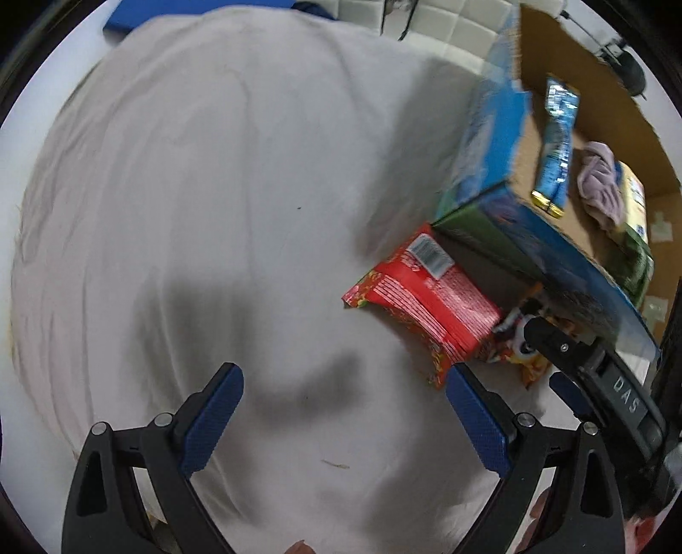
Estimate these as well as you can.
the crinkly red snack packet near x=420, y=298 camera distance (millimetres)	154
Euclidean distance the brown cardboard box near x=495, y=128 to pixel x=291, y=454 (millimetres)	256
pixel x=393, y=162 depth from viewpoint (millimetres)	178
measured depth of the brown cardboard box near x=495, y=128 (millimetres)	107
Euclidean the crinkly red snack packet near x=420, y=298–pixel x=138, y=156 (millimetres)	275
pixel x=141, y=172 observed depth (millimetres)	167
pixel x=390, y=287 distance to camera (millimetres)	157
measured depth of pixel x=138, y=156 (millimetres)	167
